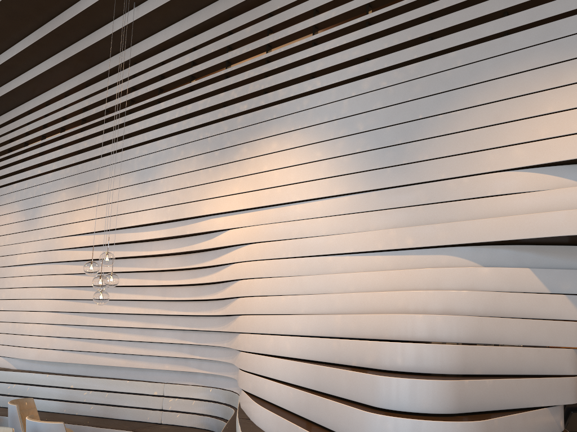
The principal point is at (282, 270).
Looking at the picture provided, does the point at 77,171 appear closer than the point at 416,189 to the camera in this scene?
No

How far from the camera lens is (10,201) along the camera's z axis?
8295 mm

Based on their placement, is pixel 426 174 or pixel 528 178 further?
pixel 426 174

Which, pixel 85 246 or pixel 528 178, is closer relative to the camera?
pixel 528 178

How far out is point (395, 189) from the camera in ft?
13.5

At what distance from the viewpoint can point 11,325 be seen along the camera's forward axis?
7738mm

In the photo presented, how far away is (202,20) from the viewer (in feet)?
19.1

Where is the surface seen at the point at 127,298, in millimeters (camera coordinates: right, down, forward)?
(-2055, 380, 6558)

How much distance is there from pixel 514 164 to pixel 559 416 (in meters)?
1.75

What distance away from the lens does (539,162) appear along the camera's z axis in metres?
3.47

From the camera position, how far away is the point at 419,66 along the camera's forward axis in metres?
4.12

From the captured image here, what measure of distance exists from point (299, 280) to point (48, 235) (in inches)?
186

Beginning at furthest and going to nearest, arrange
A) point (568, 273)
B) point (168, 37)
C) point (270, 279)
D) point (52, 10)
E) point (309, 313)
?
point (52, 10) → point (168, 37) → point (270, 279) → point (309, 313) → point (568, 273)

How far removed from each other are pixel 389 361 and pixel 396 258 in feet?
4.05

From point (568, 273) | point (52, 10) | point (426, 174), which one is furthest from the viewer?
point (52, 10)

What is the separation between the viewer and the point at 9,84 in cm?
822

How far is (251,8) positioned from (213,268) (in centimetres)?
294

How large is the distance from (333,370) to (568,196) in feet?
6.49

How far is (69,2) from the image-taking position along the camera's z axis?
6.43 metres

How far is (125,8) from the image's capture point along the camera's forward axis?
5811 millimetres

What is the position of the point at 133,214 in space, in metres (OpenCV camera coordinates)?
(-1.87, -0.70, 6.23)

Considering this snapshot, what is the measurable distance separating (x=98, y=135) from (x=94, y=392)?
363 centimetres

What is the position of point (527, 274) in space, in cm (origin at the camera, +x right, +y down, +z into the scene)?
(168, 3, 342)
